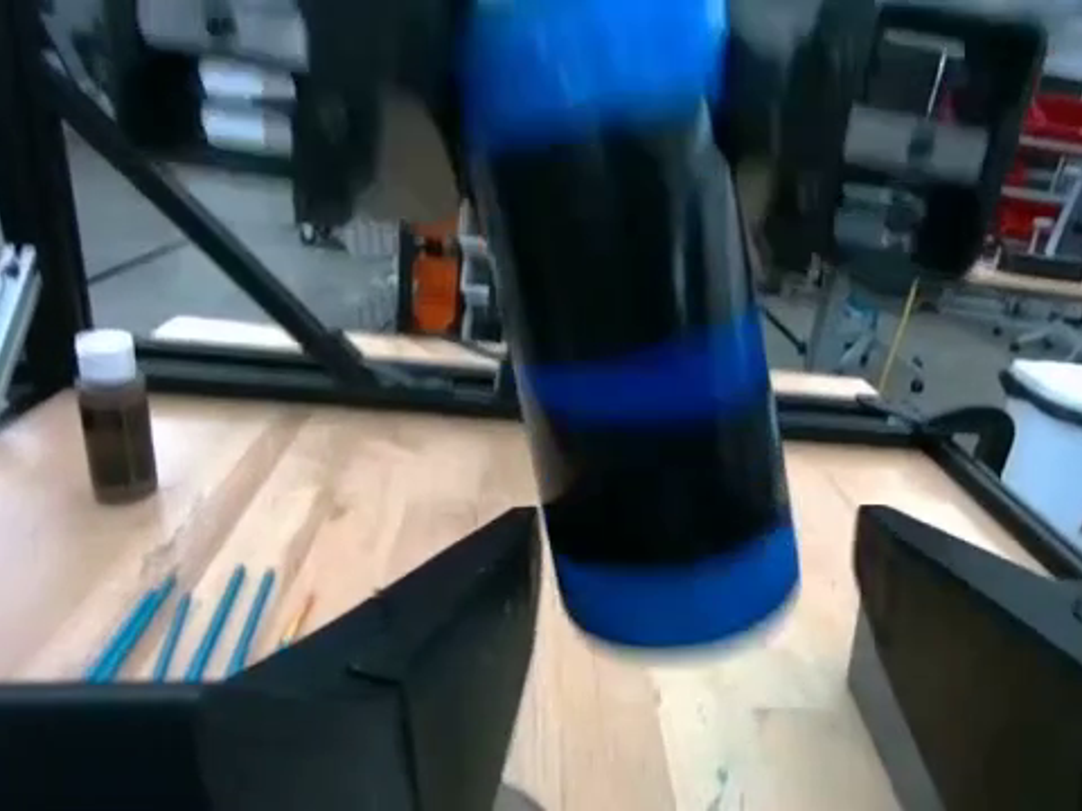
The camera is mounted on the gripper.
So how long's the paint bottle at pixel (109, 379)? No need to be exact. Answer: 10cm
